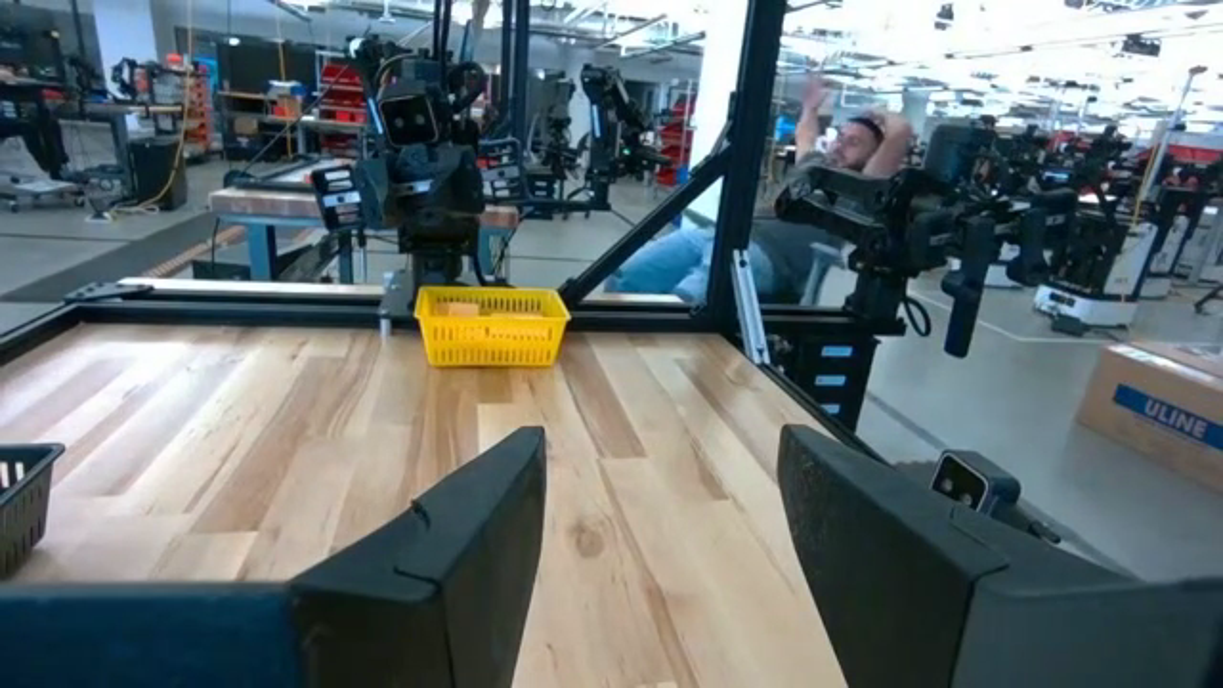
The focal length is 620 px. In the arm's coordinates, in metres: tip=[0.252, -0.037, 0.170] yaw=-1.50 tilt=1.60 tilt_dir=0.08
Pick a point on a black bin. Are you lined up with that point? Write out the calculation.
Black bin: at (27, 459)
Spot straight below the gripper: below the picture
Gap right in the picture ~ -0.319 m
Gap up in the picture ~ 0.197 m
Picture right, in the arm's axes = (cos(yaw), sin(yaw)) = (cos(-1.50), sin(-1.50)) = (0.071, -0.997)
Picture up, in the arm's axes = (-sin(yaw), cos(yaw)) = (0.997, 0.071)
Move = gap right * picture right + gap up * picture up = -0.319 * (0.071, -0.997) + 0.197 * (0.997, 0.071) = (0.174, 0.332) m
Target = tip + move = (0.252, -0.037) + (0.174, 0.332) = (0.426, 0.295) m
Length of the move = sqrt(0.174**2 + 0.332**2) = 0.375 m
Lined up (within 0.02 m)? 0.375 >= 0.02, so no
